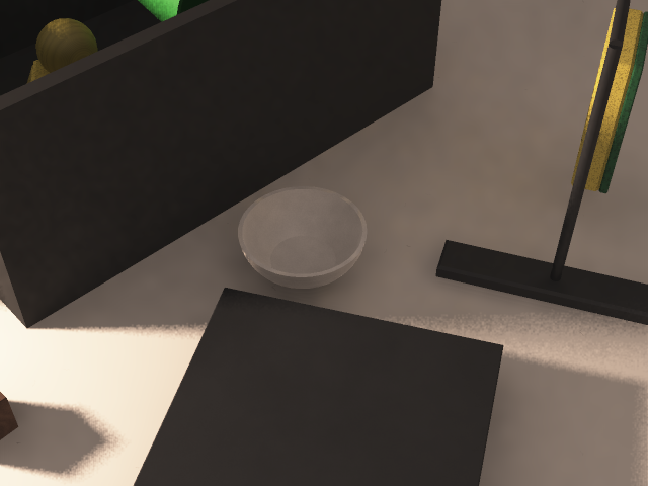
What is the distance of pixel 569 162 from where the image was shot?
76.1 centimetres

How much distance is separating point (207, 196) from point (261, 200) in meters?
0.045

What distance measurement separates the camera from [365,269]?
679 mm

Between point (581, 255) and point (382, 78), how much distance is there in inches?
8.45

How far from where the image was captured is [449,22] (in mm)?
902

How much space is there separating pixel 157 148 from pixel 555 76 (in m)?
0.386

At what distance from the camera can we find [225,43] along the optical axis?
625 mm

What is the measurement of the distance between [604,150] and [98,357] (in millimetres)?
369

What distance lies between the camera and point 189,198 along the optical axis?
0.685 meters

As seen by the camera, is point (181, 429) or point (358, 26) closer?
point (181, 429)

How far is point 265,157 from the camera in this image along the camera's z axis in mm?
721

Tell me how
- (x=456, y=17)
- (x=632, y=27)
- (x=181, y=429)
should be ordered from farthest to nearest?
(x=456, y=17) > (x=632, y=27) > (x=181, y=429)

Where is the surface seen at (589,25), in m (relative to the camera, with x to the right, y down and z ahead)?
(0.250, -0.204, 0.899)

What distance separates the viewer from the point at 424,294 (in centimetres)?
66.3

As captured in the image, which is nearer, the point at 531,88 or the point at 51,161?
the point at 51,161

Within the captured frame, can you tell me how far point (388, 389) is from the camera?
0.567m

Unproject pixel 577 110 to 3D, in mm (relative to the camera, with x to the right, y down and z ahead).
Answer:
(214, -112, 808)
